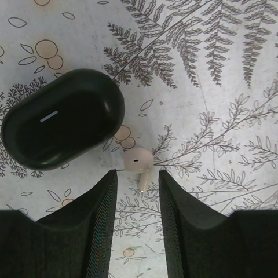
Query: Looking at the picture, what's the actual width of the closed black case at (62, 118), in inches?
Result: Looks like 1.5 inches.
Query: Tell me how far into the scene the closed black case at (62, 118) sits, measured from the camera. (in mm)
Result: 119 millimetres.
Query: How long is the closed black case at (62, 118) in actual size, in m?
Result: Somewhere around 0.065 metres.
